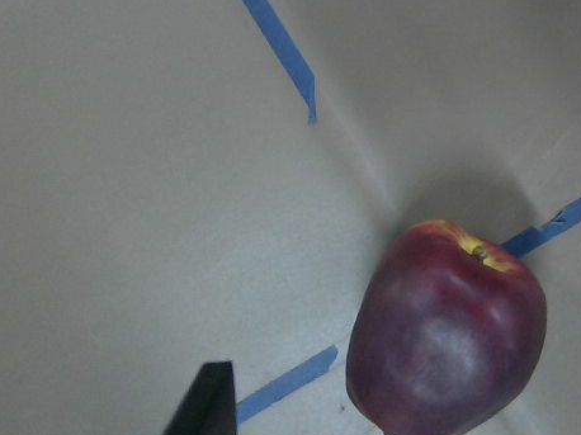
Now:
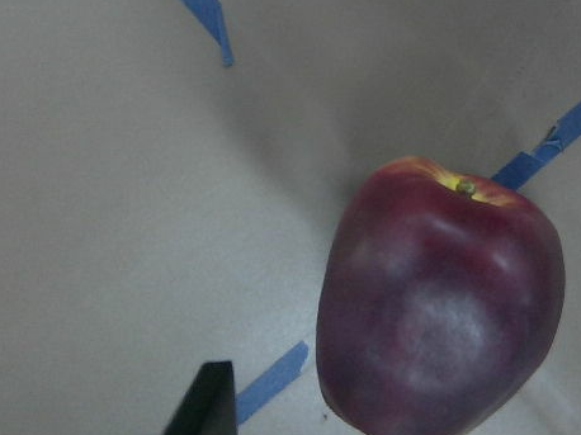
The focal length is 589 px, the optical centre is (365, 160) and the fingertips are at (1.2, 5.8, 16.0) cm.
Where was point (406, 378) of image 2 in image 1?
[413, 388]
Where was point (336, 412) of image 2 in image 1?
[356, 405]
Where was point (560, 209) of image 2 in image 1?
[556, 277]
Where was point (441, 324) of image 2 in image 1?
[444, 353]
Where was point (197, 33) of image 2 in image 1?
[291, 94]
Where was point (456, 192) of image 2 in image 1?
[471, 255]
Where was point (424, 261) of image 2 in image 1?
[438, 304]
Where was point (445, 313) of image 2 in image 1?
[449, 345]
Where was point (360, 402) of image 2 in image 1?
[376, 400]
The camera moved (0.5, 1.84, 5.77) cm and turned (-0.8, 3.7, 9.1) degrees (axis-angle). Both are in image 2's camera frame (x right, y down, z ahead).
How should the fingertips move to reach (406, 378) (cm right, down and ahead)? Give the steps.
Match in image 1: (413, 388)
Lens distortion: small
Without the rotation = (413, 388) rotated by (0.8, -3.7, -9.1) degrees = (409, 370)
Parallax in y = 370 - 378 = -8 px, too small to triangulate
Depth: about 15.6 cm
Right of the camera = (x - centre x) * depth / focal length = (406 - 365) * 15.6 / 589 = 1.1 cm
Down from the camera = (y - centre y) * depth / focal length = (378 - 160) * 15.6 / 589 = 5.8 cm
From the fingertips = (right, down, depth) - fingertips = (1.1, 5.8, 15.6) - (1.2, 5.8, 16.0) = (-0.1, 0.0, -0.4) cm
Is that point where the fingertips would close? yes
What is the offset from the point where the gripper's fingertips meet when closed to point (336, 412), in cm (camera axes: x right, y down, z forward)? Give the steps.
Match in image 1: (356, 405)
Lens distortion: small
Without the rotation = (356, 405) rotated by (0.8, -3.7, -9.1) degrees = (356, 397)
Parallax in x = 356 - 336 = 20 px
Pixels from centre = 356 - 365 = -9 px
Depth = (focal length * move right - pixels from centre * move ahead) / parallax = (589 * 0.5 - (-9) * 5.77) / 20 = (294.5 - (-51.93)) / 20 = 346.43 / 20 = 17.3 cm
Right of the camera = (x - centre x) * depth / focal length = (336 - 365) * 17.3 / 589 = -0.9 cm
Down from the camera = (y - centre y) * depth / focal length = (412 - 160) * 17.3 / 589 = 7.4 cm
From the fingertips = (right, down, depth) - fingertips = (-0.9, 7.4, 17.3) - (1.2, 5.8, 16.0) = (-2.1, 1.6, 1.3) cm
Is that point where the fingertips would close? maybe
